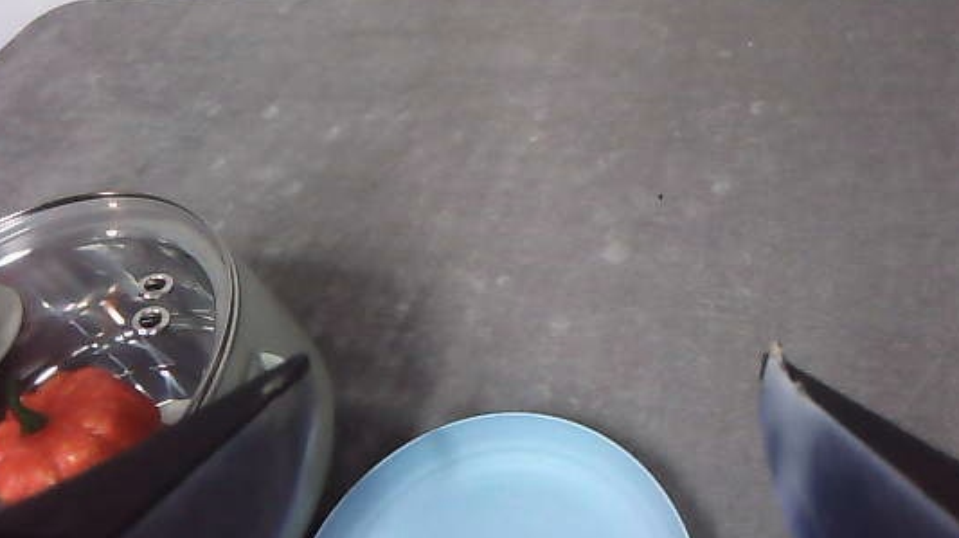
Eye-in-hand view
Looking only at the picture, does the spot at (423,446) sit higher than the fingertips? no
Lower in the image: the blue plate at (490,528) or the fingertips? the blue plate at (490,528)
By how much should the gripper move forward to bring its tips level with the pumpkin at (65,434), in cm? 20.8
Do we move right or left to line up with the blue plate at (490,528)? left
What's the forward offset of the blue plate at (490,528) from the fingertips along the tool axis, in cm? 21.7
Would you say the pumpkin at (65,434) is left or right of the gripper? left
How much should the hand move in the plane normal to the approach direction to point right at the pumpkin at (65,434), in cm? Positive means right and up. -22.3, -16.2
